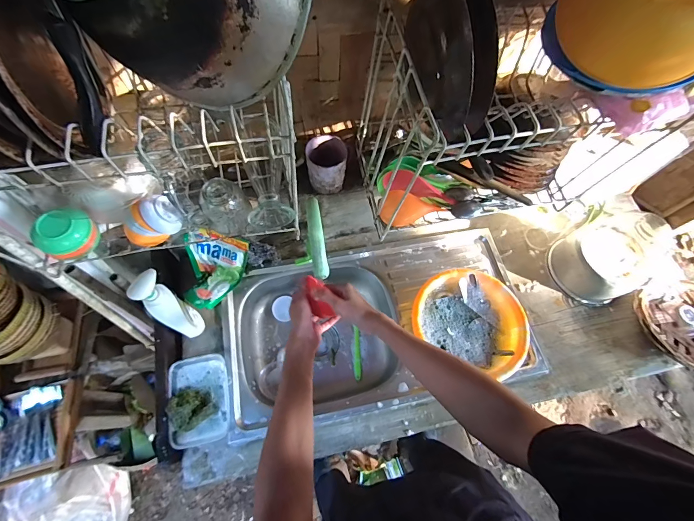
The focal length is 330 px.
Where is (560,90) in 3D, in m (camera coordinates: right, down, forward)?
(0.347, -0.277, 0.532)

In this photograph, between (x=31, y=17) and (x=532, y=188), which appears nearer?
(x=31, y=17)

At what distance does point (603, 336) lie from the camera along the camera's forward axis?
83.4 centimetres

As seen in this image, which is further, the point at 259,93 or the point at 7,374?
the point at 7,374

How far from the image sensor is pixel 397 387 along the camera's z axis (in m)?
0.758

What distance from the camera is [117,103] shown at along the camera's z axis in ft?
1.427

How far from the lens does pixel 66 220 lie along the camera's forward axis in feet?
1.638

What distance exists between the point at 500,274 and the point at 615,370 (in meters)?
0.344

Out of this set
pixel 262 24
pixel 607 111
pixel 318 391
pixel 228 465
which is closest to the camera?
pixel 262 24

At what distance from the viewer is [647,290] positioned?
2.786ft

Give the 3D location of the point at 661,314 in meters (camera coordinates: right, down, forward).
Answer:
(0.808, 0.138, 0.844)

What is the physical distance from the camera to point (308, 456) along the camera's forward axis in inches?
17.54

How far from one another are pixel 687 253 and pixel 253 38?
259.4 cm

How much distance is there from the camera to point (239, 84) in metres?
0.337

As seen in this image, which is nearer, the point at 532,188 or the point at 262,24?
the point at 262,24

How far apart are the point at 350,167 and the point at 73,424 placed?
0.984 m

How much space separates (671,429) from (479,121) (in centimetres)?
201.0

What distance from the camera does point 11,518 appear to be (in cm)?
120.5

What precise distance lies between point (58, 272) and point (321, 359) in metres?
0.599

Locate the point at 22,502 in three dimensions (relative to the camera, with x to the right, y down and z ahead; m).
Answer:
(-1.175, 0.875, 1.187)

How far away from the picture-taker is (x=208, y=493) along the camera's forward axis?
137.4 centimetres

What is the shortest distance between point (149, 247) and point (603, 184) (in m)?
1.289

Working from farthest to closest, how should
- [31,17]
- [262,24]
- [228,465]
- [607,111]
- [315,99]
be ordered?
[228,465] → [315,99] → [607,111] → [31,17] → [262,24]
